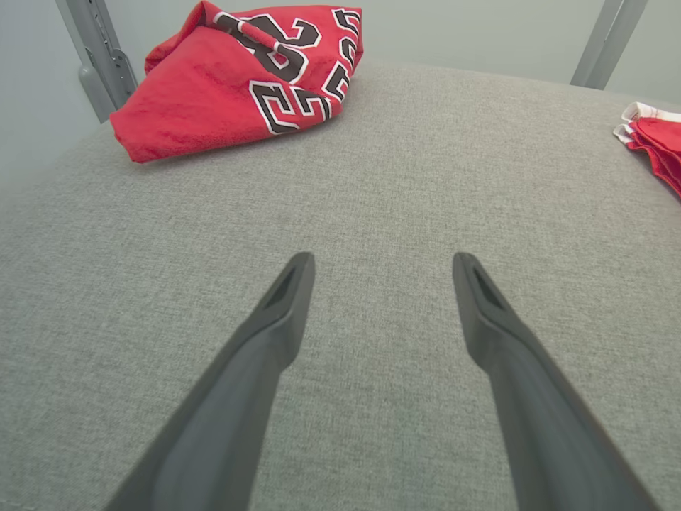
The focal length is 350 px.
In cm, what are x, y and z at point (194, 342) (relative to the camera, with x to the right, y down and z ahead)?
(-6.6, 3.9, 16.4)

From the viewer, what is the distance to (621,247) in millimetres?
188

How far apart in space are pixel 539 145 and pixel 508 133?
2.6 cm

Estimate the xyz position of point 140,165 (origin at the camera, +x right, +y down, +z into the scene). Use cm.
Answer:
(-13.8, -6.2, 24.6)

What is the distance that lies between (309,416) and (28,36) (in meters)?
0.744

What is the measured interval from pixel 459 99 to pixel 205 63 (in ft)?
0.724

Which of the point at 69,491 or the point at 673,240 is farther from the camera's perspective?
the point at 673,240

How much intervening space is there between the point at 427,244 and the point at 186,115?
0.178m

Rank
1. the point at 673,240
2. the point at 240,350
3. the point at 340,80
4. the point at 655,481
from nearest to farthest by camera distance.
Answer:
the point at 240,350 → the point at 655,481 → the point at 673,240 → the point at 340,80

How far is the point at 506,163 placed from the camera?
239mm

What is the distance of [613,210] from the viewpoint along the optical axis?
20.7 cm

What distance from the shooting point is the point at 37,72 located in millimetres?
564

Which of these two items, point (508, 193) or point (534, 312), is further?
point (508, 193)

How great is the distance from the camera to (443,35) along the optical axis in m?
0.628

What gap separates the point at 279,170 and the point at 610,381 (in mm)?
219

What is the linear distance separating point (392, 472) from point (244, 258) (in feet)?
0.402

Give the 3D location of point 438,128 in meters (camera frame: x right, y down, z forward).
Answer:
(0.080, -0.104, 0.272)

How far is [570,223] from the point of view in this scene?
20.0 cm

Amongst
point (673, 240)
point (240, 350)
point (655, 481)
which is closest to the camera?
point (240, 350)

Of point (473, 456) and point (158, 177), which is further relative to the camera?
point (158, 177)

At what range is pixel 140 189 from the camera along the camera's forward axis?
22.8 cm

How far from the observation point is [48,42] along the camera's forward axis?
0.575 m

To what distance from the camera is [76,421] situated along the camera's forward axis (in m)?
0.148
